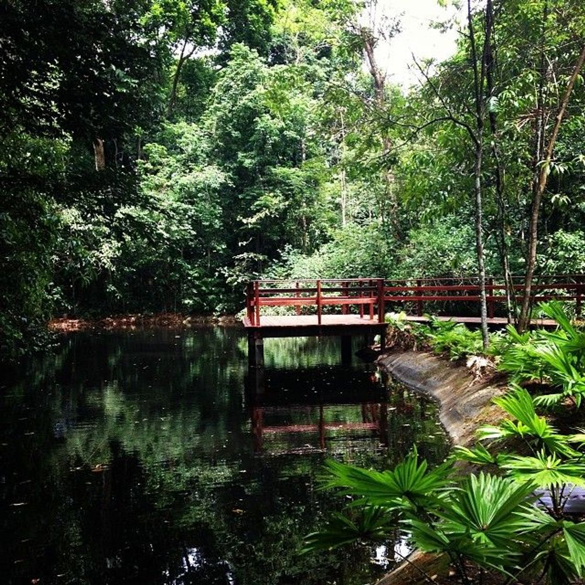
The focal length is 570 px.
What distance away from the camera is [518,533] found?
224 centimetres

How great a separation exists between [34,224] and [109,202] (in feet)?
2.66

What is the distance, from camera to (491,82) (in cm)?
782

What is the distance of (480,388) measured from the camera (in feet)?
24.2

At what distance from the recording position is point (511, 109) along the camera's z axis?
849cm

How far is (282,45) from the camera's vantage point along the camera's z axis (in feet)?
97.1

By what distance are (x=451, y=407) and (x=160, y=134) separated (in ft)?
76.4

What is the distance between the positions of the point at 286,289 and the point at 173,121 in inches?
791

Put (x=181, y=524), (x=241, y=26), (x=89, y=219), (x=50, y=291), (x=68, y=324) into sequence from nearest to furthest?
(x=181, y=524)
(x=89, y=219)
(x=50, y=291)
(x=68, y=324)
(x=241, y=26)

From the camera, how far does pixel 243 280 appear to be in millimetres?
24547

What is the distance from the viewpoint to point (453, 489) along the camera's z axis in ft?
7.81

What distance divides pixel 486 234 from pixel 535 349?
997 centimetres

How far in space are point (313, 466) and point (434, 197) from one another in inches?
182

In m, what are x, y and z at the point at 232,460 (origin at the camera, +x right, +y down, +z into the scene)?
(-0.67, 1.88, 6.38)

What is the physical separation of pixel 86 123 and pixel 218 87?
20.2 metres

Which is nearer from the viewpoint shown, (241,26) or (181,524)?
(181,524)

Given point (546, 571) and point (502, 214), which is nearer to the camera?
point (546, 571)

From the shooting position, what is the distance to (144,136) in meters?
26.9

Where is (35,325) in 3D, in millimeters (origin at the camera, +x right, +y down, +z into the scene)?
(-4526, 576, 10047)

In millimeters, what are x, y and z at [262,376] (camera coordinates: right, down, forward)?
(-615, 1727, 11664)

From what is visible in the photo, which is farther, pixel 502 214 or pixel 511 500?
pixel 502 214

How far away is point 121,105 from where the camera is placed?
20.0ft

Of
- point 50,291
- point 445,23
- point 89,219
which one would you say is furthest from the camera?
point 50,291
